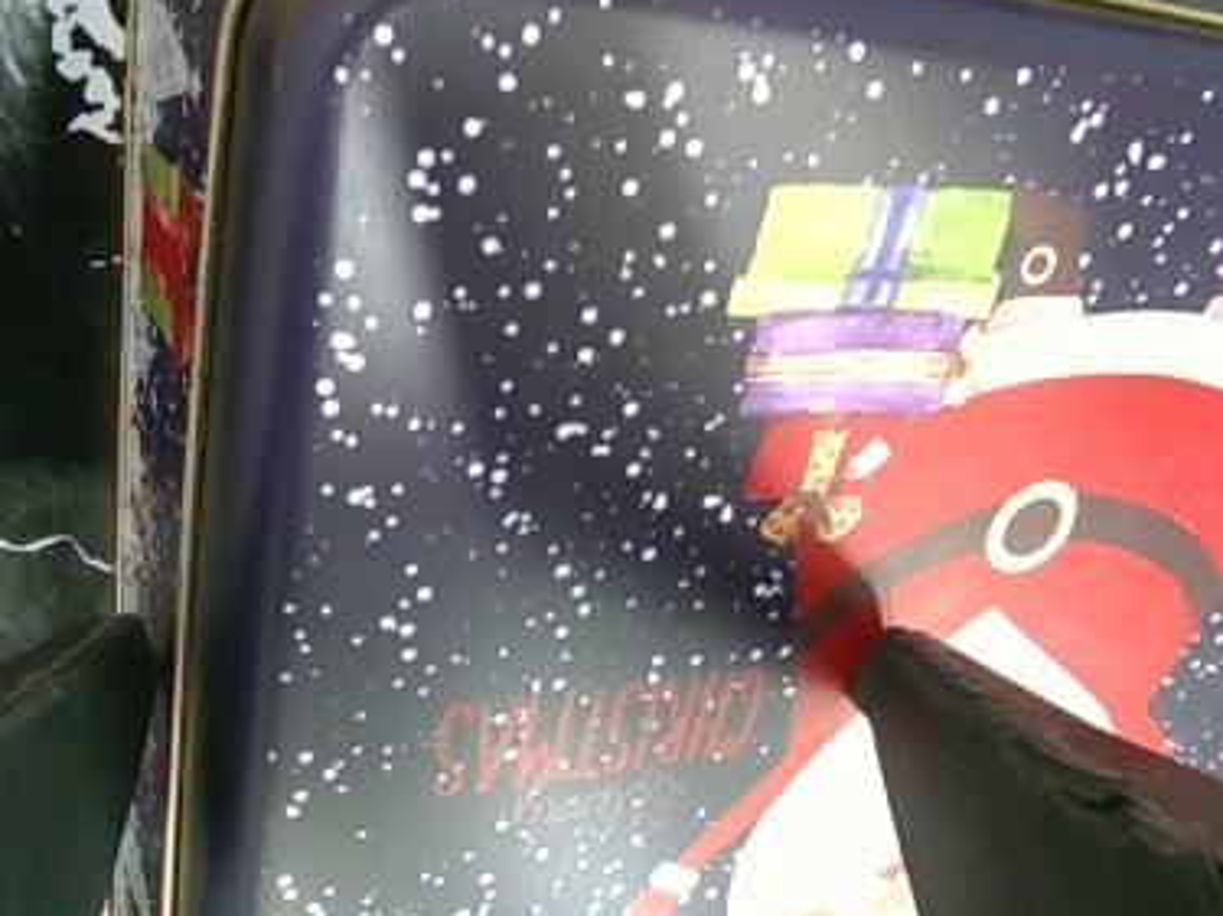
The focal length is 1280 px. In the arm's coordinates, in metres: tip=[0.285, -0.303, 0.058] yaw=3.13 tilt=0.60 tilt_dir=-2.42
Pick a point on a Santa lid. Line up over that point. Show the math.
Santa lid: at (784, 549)
Where the gripper would land: (510, 659)
Offset right in the image ≈ 0.023 m
Offset up in the image ≈ 0.018 m
Image right, in the arm's axes = (cos(yaw), sin(yaw)) = (cos(3.13), sin(3.13)) = (-1.000, 0.012)
Image up, in the arm's axes = (-sin(yaw), cos(yaw)) = (-0.012, -1.000)
Move = offset right × image right + offset up × image up = 0.023 × (-1.000, 0.012) + 0.018 × (-0.012, -1.000) = (-0.023, -0.018) m
Target = tip + move = (0.285, -0.303) + (-0.023, -0.018) = (0.262, -0.321) m
Distance to move = √((-0.023)² + (-0.018)²) = 0.029 m
Lined up before the move (within 0.02 m)? 0.029 ≥ 0.02, so no
